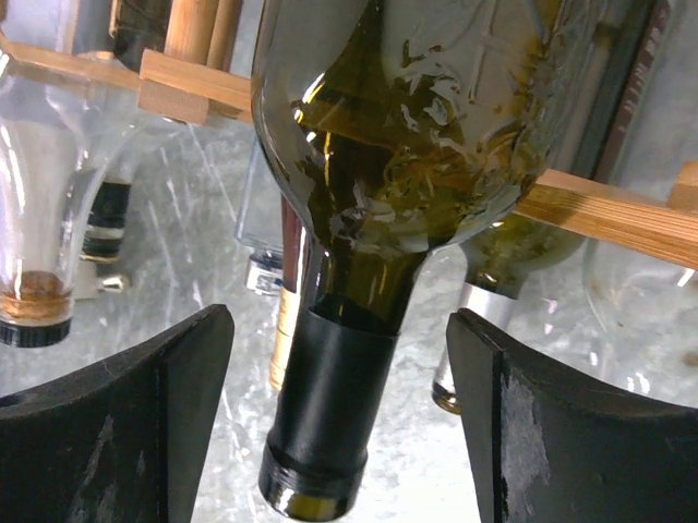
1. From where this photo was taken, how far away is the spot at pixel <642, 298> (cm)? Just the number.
14.7
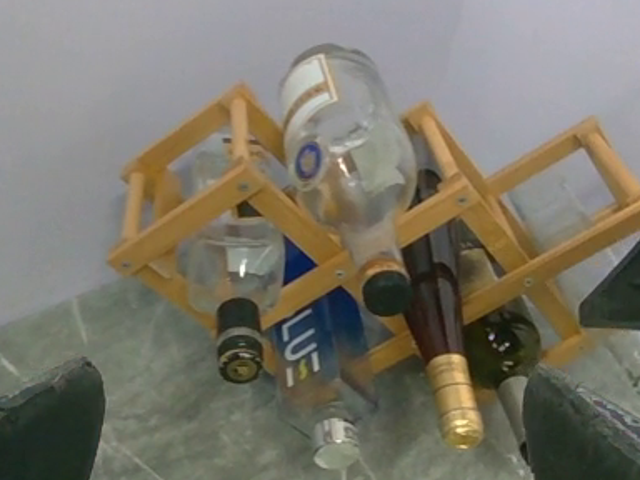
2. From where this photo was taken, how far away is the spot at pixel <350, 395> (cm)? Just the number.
52.1
